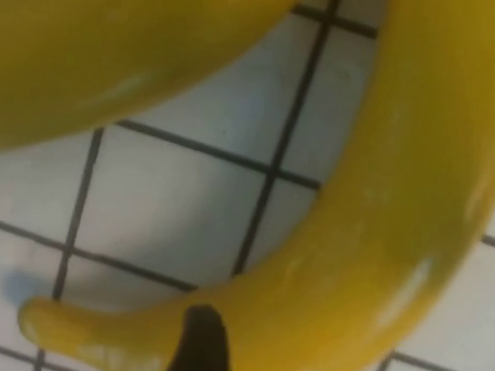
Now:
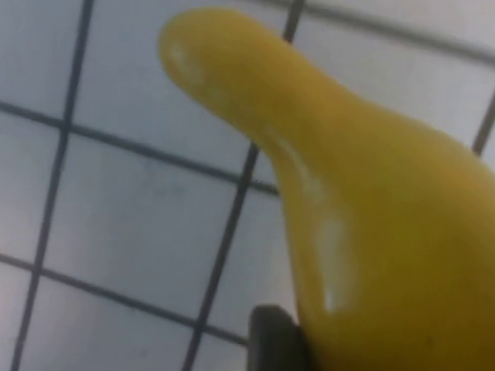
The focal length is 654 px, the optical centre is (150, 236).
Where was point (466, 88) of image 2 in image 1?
out of view
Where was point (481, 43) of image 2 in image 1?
out of view
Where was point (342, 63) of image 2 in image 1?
out of view
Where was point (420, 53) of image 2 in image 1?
out of view
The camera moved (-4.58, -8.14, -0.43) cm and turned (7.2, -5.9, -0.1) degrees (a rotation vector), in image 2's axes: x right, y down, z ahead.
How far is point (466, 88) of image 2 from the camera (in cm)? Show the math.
Same point in image 1: out of view, so can't triangulate
Depth ≈ 15.9 cm
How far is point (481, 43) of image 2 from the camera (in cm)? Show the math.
Same point in image 1: out of view, so can't triangulate
Depth ≈ 15.6 cm
